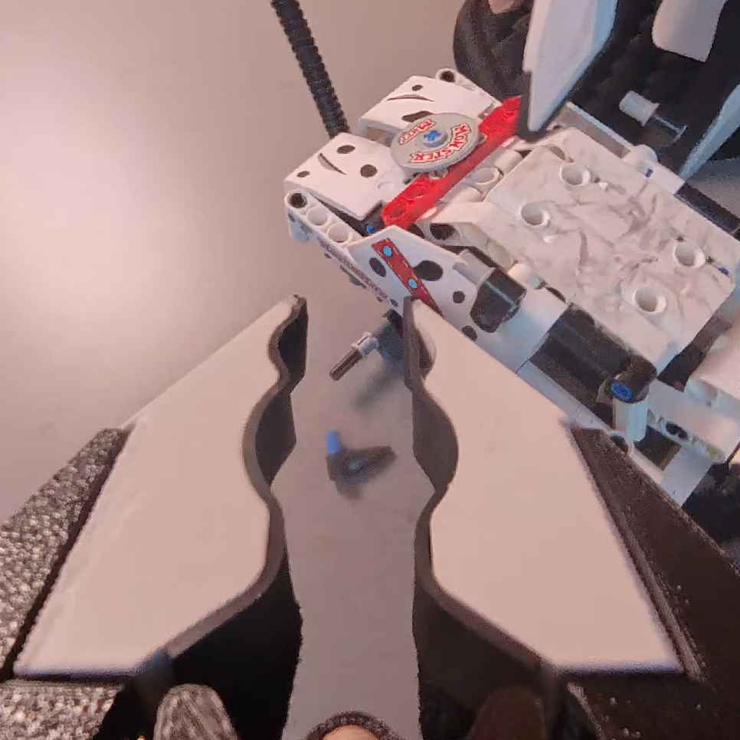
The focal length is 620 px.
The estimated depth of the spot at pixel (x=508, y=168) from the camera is 157 millimetres.
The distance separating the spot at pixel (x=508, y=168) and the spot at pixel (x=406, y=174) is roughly 27 millimetres.
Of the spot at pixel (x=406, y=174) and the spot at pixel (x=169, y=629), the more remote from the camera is the spot at pixel (x=406, y=174).
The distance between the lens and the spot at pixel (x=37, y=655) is 64 millimetres.
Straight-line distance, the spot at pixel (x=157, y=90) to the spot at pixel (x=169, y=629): 291 millimetres.
